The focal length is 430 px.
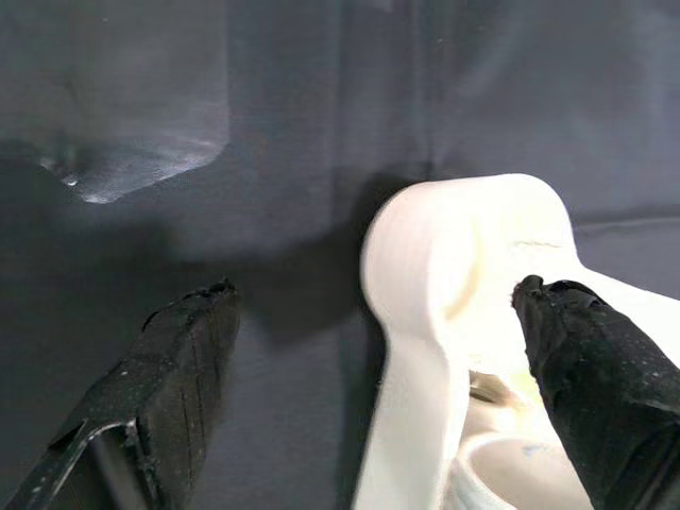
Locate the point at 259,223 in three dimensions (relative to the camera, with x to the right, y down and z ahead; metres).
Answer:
(-0.027, -0.009, 0.147)

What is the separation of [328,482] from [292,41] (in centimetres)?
16.2

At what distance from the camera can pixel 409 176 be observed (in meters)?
0.165

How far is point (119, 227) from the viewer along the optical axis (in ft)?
0.412

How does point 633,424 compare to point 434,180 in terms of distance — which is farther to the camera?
point 434,180

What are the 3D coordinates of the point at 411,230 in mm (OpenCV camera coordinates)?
(30, -9, 177)

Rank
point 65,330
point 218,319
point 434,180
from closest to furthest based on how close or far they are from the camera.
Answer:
point 218,319, point 65,330, point 434,180

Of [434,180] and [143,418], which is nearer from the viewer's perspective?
[143,418]

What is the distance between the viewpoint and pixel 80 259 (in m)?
0.122

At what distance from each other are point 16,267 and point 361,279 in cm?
10.7

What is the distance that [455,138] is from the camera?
0.544ft

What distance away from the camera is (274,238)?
151 millimetres

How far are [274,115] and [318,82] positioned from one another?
0.061 ft

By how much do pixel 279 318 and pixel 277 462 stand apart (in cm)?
5.5

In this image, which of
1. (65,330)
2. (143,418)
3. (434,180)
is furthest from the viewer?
(434,180)

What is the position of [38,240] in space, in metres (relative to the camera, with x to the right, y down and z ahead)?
(-0.081, -0.003, 0.116)

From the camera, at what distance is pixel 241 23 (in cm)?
13.2

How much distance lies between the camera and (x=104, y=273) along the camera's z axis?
125mm

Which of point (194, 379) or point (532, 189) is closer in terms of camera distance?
point (194, 379)

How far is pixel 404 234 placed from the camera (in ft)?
0.577

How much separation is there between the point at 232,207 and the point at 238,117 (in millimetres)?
29

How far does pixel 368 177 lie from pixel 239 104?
0.171 ft

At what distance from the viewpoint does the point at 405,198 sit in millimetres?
162
